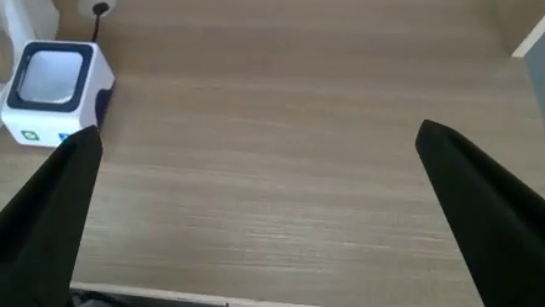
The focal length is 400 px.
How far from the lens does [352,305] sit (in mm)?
404

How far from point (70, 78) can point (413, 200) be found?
0.409m

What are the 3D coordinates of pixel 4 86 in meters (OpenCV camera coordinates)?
(-0.314, -0.078, 0.438)

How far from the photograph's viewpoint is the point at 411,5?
2.053ft

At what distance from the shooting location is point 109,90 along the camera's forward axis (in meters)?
0.496

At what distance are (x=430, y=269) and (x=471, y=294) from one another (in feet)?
0.141

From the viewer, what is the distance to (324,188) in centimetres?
46.0

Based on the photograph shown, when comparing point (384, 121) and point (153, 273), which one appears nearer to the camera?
point (153, 273)

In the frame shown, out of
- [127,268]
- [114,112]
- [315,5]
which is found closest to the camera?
[127,268]

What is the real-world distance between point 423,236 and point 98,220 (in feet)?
1.142

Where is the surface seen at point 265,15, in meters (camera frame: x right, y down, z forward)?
(-0.011, -0.203, 0.596)

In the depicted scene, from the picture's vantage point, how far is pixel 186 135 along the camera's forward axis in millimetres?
479

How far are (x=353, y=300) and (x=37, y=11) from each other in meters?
0.531

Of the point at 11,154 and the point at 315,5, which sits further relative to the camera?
the point at 315,5

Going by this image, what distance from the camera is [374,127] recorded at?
0.508 m

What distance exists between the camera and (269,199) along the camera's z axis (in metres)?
0.447

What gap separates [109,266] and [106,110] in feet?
0.659

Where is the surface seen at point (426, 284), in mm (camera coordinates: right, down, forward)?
(152, 131, 421)

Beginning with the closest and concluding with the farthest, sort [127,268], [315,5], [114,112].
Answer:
[127,268], [114,112], [315,5]

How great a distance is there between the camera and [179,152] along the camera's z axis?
0.466 m

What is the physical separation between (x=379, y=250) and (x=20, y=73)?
0.442 metres

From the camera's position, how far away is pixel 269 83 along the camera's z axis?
530 millimetres

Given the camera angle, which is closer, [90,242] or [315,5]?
[90,242]
